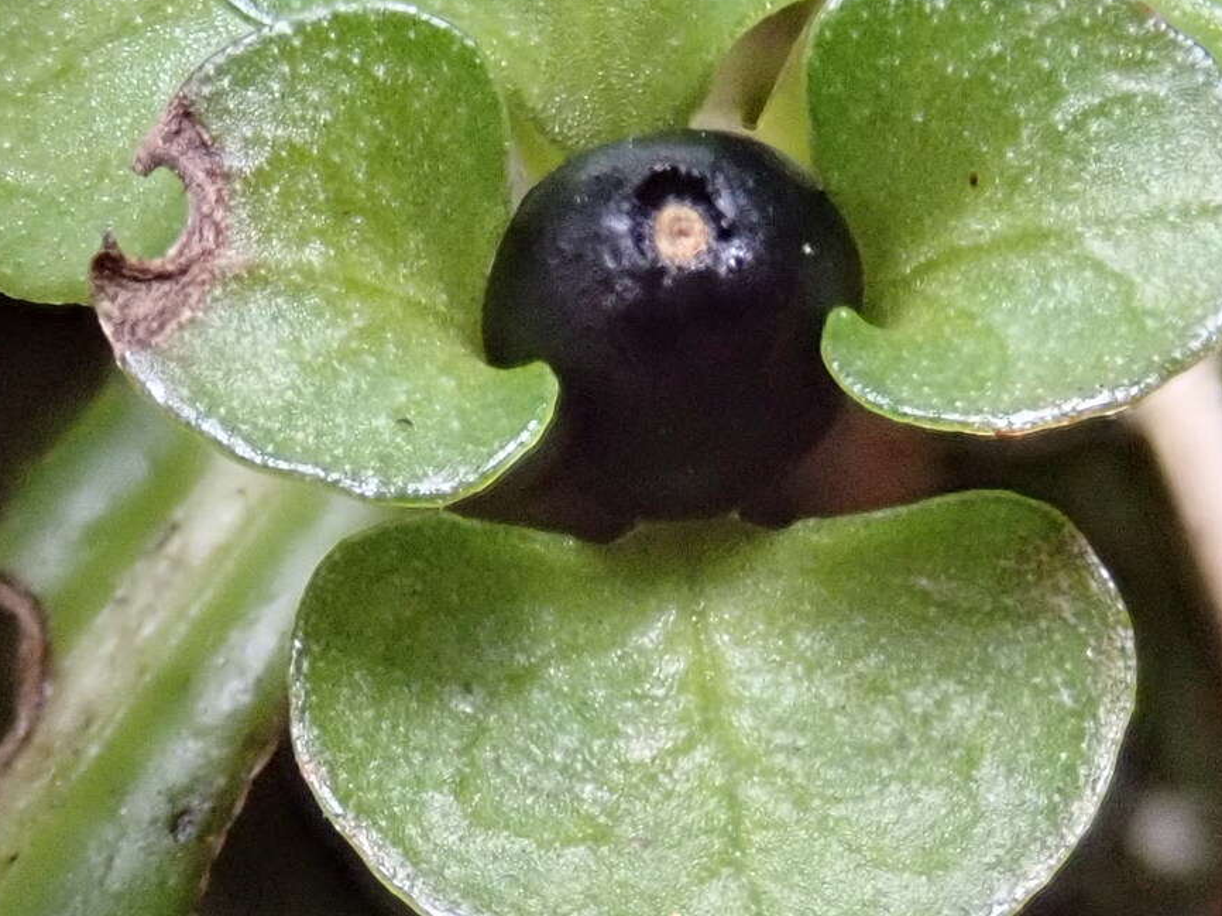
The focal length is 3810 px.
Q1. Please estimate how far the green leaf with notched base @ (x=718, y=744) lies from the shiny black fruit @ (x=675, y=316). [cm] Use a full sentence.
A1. Measured in 3D, the distance from the green leaf with notched base @ (x=718, y=744) to the shiny black fruit @ (x=675, y=316) is 0.7 centimeters.

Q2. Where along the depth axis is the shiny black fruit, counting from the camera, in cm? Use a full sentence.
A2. The camera sees the shiny black fruit at a depth of 6.2 centimeters.

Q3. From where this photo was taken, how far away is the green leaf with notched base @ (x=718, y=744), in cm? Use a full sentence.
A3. The depth of the green leaf with notched base @ (x=718, y=744) is 6.2 centimeters.

